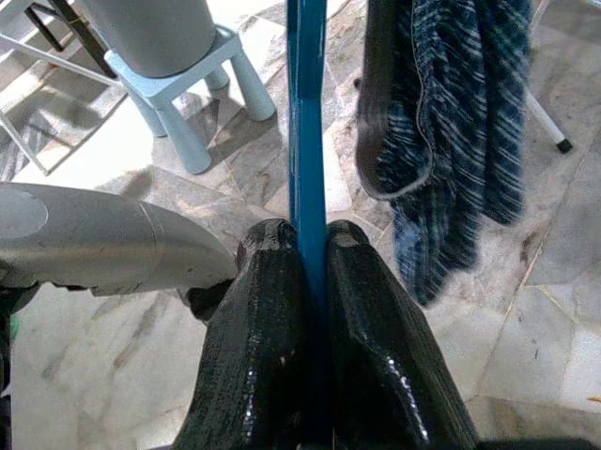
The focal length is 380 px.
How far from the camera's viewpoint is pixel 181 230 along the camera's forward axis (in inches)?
15.46

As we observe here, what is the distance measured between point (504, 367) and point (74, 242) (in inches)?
31.32

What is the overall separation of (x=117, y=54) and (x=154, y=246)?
807mm

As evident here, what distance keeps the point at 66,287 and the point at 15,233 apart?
7.4 cm

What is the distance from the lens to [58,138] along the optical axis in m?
1.409

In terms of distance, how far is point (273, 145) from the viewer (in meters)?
1.147

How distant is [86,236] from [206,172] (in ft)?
2.876

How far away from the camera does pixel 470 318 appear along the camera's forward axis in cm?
81.1

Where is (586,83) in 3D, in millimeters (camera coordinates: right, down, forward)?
(763, -366, 1004)

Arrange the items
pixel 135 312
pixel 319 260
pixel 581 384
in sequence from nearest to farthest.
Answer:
1. pixel 319 260
2. pixel 581 384
3. pixel 135 312

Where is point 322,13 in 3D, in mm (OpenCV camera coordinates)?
(5, -47, 86)

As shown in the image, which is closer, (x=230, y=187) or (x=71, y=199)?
(x=71, y=199)

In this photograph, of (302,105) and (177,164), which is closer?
(302,105)

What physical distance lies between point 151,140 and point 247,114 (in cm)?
34.2

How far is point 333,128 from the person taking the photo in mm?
1126

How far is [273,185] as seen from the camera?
108.0 centimetres

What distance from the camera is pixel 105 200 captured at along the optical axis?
33.4cm

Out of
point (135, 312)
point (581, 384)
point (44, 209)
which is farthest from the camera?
point (135, 312)

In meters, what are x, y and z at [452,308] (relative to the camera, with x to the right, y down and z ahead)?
(0.335, 0.191, 0.828)

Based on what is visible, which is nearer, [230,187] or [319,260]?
[319,260]

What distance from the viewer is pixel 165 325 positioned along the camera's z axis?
3.132ft

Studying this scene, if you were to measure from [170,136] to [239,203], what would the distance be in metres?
0.268

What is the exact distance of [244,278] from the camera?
0.228ft
